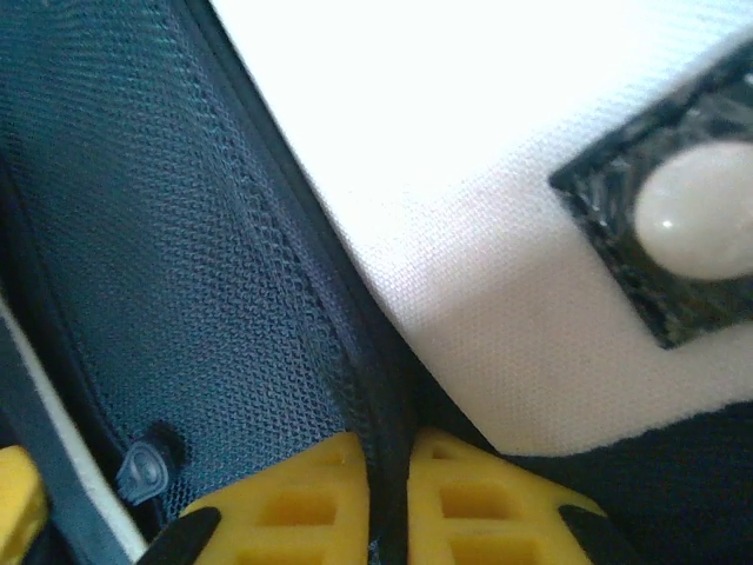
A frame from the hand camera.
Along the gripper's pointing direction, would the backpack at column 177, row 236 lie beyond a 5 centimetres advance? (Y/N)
N

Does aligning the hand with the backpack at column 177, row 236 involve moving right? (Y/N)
N

